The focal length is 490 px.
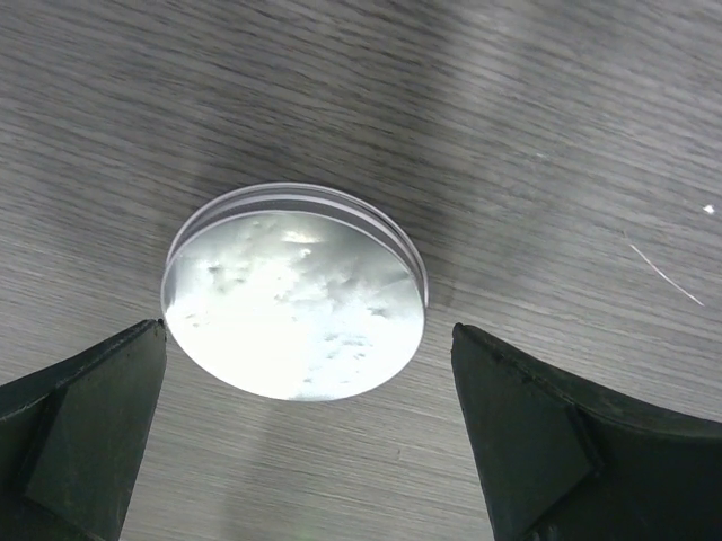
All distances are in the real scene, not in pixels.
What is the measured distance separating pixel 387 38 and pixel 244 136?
0.043 meters

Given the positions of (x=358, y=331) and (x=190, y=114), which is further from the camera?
(x=358, y=331)

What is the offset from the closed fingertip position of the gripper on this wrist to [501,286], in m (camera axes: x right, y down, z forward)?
(0.060, -0.014, 0.009)

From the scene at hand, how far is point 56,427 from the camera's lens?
82mm

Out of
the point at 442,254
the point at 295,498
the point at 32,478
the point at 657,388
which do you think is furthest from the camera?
the point at 295,498

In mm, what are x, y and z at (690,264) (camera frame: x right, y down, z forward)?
(96, -2, 151)

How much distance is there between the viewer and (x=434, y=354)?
0.178 metres

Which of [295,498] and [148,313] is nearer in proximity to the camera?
[148,313]

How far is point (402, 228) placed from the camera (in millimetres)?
144

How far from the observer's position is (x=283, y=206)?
13.0cm

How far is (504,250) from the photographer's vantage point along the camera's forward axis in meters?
0.148

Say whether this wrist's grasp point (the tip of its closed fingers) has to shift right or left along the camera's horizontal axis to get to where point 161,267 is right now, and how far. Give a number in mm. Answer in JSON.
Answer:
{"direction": "left", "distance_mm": 49}

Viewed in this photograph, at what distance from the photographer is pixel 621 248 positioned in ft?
0.484

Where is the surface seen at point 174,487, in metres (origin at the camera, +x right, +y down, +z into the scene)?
(-0.099, 0.115, 0.249)

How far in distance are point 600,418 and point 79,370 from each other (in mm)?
98

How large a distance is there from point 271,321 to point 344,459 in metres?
0.104

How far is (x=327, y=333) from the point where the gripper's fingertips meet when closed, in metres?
0.009

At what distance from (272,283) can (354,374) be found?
0.047 m

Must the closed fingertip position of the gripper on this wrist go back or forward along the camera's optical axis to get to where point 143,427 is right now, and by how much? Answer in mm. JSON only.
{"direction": "back", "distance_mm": 21}

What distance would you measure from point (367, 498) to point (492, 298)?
0.144 meters

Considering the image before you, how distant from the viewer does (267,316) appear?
0.151m

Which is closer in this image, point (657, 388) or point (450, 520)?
point (657, 388)

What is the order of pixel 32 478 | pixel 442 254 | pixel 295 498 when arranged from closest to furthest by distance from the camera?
pixel 32 478 < pixel 442 254 < pixel 295 498

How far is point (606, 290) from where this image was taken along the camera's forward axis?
157mm

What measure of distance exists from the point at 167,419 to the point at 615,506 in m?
0.186

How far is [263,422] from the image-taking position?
208 mm

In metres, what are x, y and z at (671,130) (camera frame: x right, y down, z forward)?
(0.075, -0.034, 0.125)
